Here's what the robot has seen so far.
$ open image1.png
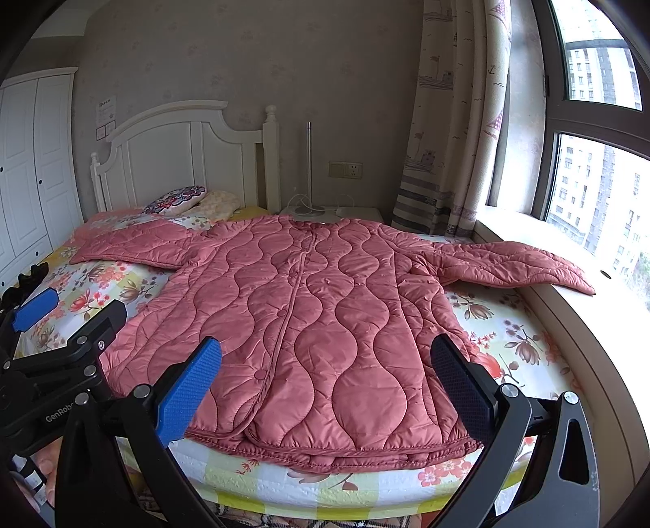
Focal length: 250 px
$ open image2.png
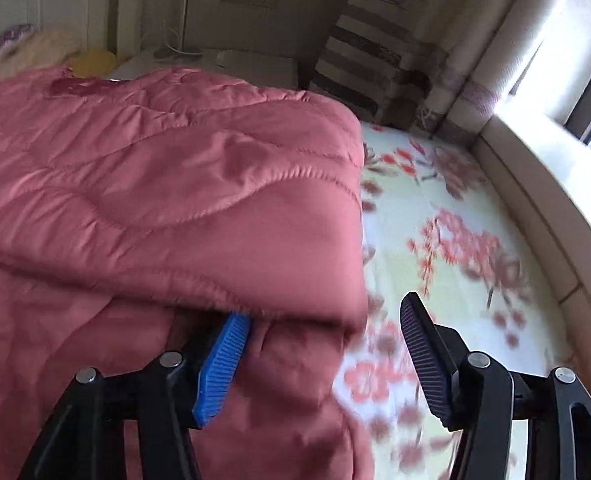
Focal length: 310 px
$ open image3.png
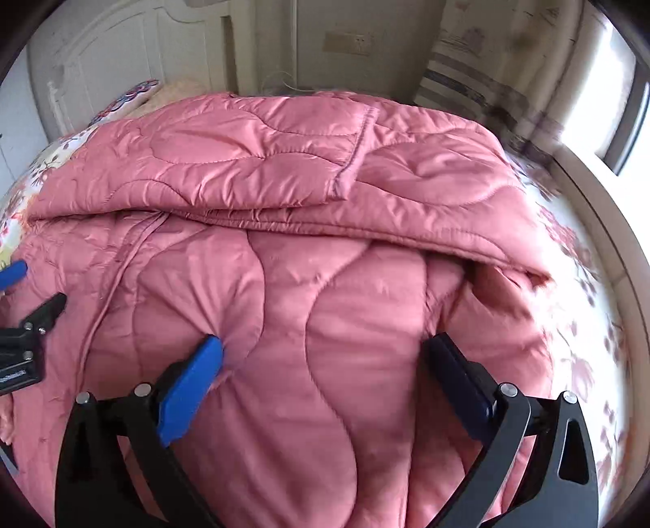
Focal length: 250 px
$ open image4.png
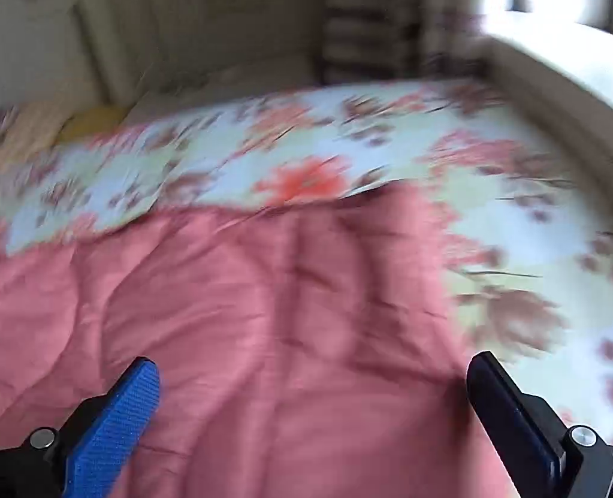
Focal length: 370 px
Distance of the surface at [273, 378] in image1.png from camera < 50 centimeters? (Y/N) Y
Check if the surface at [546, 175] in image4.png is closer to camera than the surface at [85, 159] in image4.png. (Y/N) Y
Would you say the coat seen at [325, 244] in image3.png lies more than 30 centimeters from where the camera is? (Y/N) N
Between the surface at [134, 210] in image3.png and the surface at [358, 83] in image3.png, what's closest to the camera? The surface at [134, 210] in image3.png
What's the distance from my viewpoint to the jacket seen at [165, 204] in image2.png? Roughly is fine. About 12 centimeters
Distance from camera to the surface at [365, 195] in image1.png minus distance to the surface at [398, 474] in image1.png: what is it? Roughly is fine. About 117 centimeters
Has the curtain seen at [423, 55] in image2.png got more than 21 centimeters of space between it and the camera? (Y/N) Y
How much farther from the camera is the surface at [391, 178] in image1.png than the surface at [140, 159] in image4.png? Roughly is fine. 95 centimeters
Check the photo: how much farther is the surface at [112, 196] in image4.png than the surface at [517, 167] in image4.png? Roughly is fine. About 4 centimeters
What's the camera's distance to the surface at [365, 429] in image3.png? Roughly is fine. About 9 centimeters
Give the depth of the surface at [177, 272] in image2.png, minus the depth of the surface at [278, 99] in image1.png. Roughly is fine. -100 centimeters
